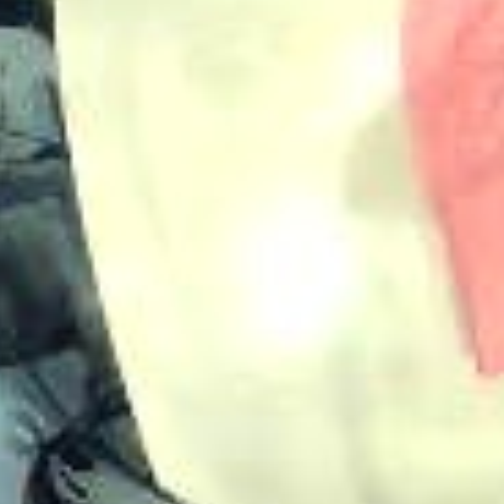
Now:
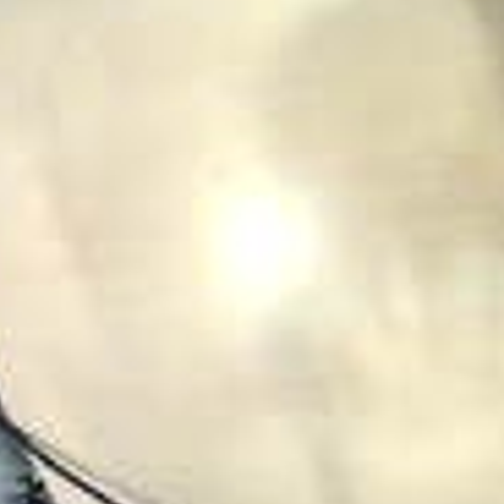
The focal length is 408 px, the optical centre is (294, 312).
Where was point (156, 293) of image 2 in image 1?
[333, 429]
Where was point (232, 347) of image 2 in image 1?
[382, 467]
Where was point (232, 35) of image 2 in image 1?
[424, 285]
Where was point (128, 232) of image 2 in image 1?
[321, 390]
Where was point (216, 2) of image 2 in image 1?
[416, 259]
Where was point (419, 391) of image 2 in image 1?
[499, 502]
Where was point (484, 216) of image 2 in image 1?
out of view
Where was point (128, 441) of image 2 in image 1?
out of view
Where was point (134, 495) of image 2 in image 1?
out of view
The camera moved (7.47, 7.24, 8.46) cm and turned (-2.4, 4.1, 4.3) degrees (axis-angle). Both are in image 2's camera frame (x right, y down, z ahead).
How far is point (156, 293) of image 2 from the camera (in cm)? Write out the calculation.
Match in image 1: (333, 429)
Lens distortion: small
Corrected for the turn = (333, 429) rotated by (2.4, -4.1, -4.3) degrees = (311, 408)
Parallax in x = 311 − 156 = 155 px
Pixels from centre = 311 − 294 = 17 px
Depth = (focal length × move right − pixels from centre × move ahead) ÷ parallax = (408 × 7.47 − 17 × 8.46) ÷ 155 = (3047.76 − 143.82) ÷ 155 = 2903.94 ÷ 155 = 18.7 cm
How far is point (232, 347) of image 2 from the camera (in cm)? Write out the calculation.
Match in image 1: (382, 467)
Lens distortion: too large to triangulate
Estimated depth ≈ 18.3 cm
